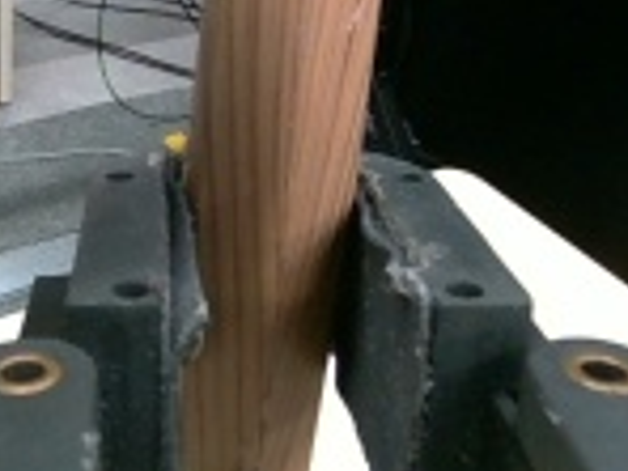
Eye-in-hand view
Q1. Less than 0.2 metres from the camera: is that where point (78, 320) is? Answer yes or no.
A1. yes

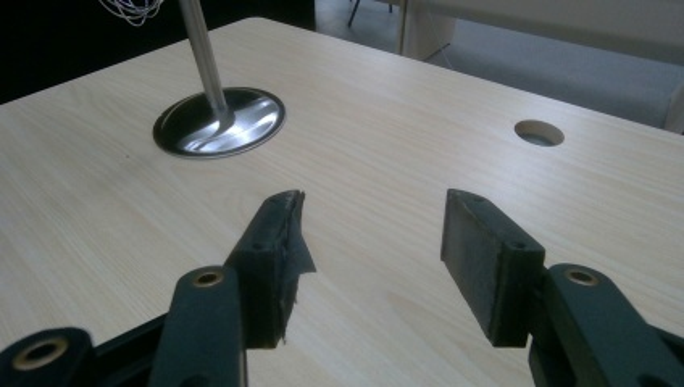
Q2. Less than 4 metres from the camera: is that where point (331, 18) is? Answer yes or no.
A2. yes

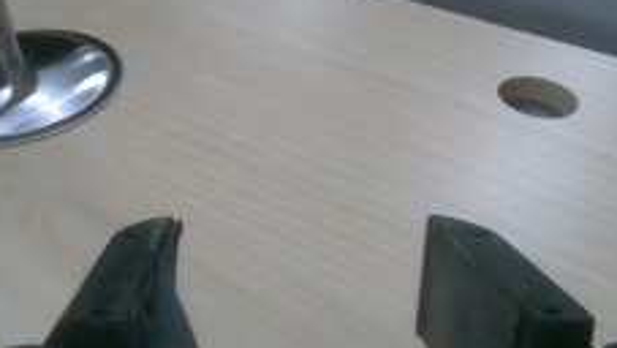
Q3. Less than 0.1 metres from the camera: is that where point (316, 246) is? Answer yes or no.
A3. no

